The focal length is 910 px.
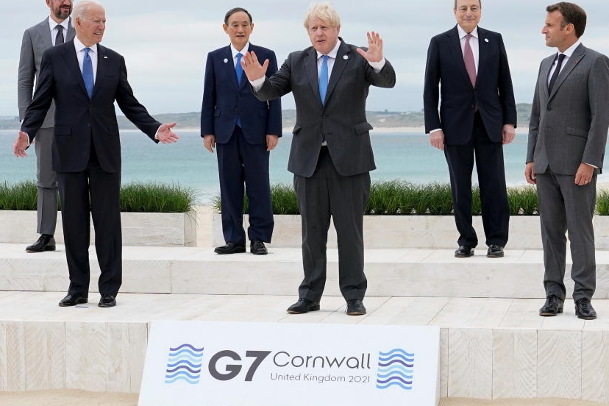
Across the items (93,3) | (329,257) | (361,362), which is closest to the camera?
(361,362)

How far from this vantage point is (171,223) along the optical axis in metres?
6.71

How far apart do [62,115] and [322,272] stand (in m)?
1.66

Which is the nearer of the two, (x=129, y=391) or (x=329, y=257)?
(x=129, y=391)

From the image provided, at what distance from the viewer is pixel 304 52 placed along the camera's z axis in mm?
4706

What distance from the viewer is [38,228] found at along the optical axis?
6279mm

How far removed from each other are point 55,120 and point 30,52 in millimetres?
1333

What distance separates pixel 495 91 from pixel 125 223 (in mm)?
2873

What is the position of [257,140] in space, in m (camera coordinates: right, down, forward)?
(-0.31, -0.41, 6.00)

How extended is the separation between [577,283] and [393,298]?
3.83 feet

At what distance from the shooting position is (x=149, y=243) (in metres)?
6.72

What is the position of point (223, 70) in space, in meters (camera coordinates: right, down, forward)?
(-0.53, -0.87, 5.98)

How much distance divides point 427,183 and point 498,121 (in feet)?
6.13

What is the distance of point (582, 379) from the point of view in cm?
406

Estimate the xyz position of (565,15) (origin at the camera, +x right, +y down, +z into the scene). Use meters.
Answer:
(1.27, -0.91, 4.42)

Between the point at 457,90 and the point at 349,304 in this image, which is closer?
the point at 349,304

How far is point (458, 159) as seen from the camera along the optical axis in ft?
18.7

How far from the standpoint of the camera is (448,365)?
4163mm

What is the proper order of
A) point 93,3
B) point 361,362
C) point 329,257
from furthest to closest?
point 329,257
point 93,3
point 361,362

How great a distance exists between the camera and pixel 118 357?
14.5 ft

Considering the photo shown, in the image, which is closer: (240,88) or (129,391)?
(129,391)

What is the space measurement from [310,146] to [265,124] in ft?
4.80

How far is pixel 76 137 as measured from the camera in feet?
16.2
